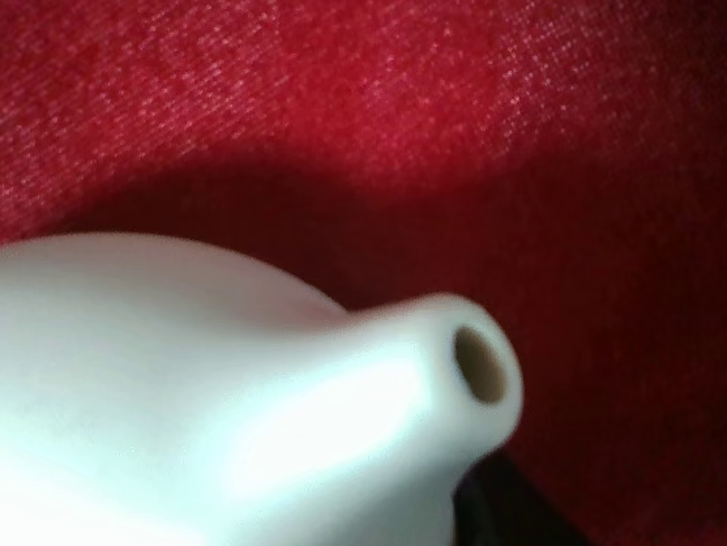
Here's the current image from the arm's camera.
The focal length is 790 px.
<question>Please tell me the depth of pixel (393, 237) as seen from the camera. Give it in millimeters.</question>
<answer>Around 121 mm.</answer>
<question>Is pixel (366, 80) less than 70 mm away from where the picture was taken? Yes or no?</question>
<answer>No.</answer>
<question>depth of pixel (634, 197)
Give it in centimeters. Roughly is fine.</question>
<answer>Around 12 cm.</answer>
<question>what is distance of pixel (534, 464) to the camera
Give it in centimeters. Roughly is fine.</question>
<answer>Around 13 cm.</answer>
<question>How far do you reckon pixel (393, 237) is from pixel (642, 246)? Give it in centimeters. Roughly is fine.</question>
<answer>Around 4 cm.</answer>
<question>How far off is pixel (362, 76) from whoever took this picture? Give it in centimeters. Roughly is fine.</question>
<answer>Around 11 cm.</answer>
